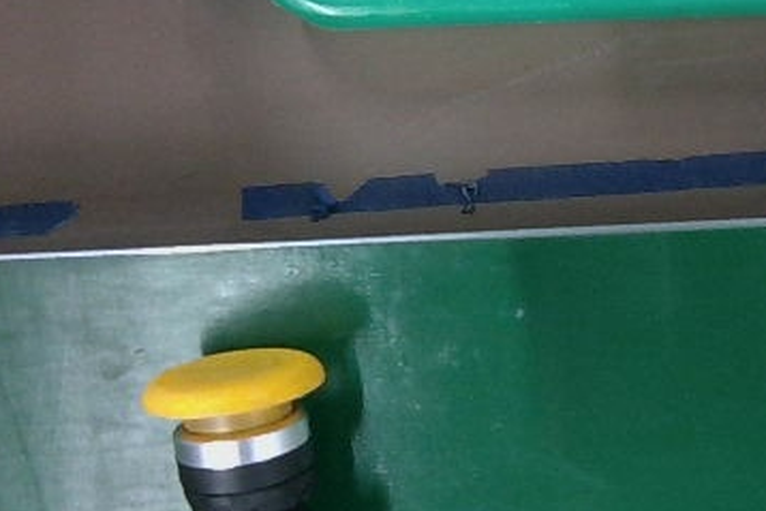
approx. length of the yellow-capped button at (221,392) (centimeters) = 4.0
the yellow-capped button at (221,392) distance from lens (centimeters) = 21.4
